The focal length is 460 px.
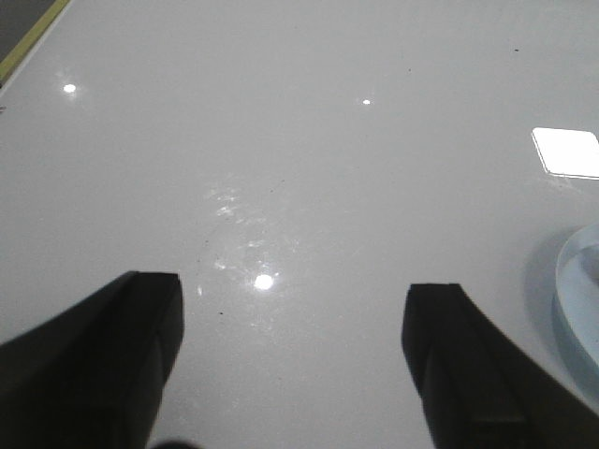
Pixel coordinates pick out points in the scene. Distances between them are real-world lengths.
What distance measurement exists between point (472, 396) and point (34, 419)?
2.59 inches

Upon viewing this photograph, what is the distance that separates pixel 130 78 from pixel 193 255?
27.6cm

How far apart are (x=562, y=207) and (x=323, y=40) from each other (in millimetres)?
365

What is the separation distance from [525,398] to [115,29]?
2.202 ft

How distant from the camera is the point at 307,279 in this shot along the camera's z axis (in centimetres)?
38.1

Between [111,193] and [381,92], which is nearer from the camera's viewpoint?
[111,193]

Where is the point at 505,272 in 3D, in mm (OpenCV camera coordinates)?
(175, 59, 394)

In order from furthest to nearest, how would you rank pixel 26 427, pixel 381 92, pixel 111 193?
pixel 381 92
pixel 111 193
pixel 26 427

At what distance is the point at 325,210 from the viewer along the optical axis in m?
0.43

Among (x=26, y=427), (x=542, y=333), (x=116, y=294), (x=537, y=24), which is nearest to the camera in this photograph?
(x=26, y=427)

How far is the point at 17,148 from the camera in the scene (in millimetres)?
466

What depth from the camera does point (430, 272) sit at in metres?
0.39

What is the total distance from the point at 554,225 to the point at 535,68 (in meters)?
0.27

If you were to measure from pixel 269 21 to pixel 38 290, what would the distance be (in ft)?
1.52

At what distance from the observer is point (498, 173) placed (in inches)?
18.58

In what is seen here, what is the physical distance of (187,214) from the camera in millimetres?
420

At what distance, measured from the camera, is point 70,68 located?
1.834 ft

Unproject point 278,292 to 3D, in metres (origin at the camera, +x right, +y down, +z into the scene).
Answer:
(-0.018, 0.072, 0.373)

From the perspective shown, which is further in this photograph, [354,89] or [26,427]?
[354,89]

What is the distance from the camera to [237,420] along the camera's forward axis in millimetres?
309

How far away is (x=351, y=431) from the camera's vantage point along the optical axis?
0.31 metres

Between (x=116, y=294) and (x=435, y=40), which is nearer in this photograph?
(x=116, y=294)

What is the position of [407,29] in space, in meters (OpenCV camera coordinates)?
(0.152, -0.247, 0.655)
